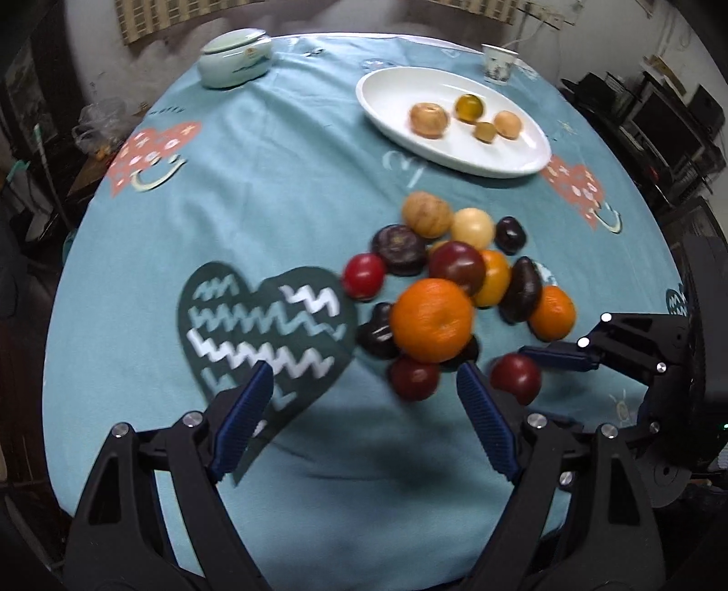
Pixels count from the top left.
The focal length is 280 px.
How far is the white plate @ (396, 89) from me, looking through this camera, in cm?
31.7 cm
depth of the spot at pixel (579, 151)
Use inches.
12.9 in
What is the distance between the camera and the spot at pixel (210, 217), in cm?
21.5 cm
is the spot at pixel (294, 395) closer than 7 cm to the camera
No
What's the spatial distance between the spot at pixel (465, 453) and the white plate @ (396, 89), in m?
0.422 m
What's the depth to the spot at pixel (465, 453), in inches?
6.1 in
